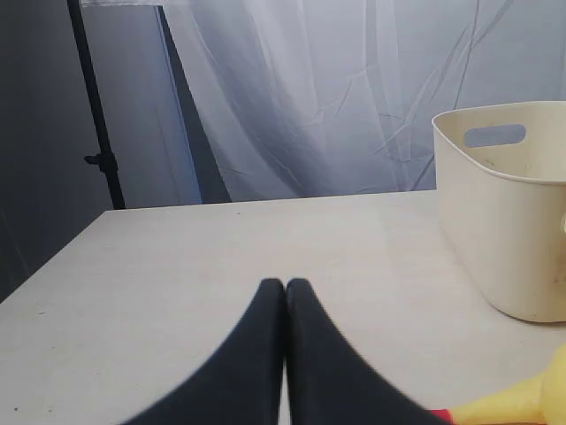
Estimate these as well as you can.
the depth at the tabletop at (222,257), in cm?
Depth: 58.9 cm.

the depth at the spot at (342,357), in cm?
Depth: 7.8 cm.

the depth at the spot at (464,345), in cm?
Depth: 39.4 cm.

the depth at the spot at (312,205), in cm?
Depth: 71.0 cm.

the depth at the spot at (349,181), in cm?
Depth: 93.9 cm.

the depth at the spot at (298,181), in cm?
Depth: 95.7 cm.

